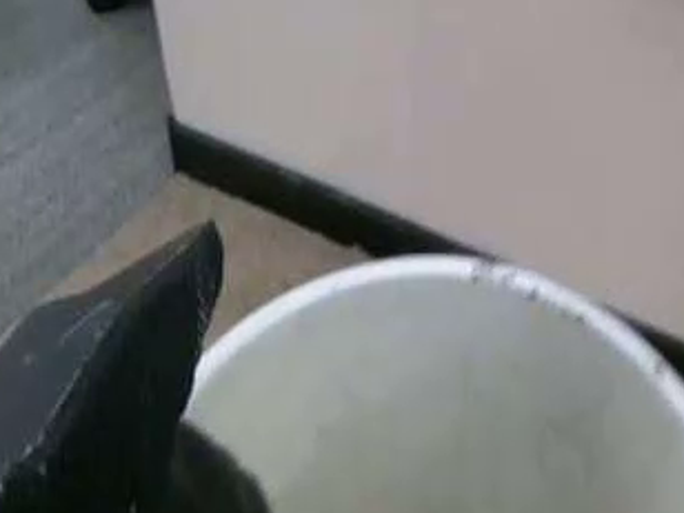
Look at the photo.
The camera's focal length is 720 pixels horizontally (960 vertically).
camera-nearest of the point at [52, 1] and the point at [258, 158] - The point at [258, 158]
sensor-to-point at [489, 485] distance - 41.4 centimetres
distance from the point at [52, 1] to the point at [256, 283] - 70.6 centimetres
